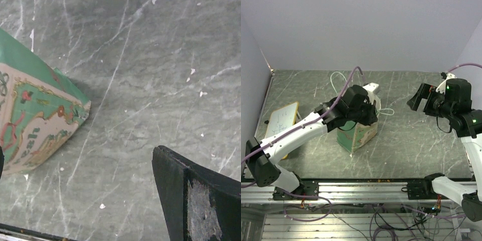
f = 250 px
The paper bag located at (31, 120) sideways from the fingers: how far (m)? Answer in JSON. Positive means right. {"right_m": -0.071}
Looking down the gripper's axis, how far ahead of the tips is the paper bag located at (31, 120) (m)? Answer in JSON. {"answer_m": 0.127}
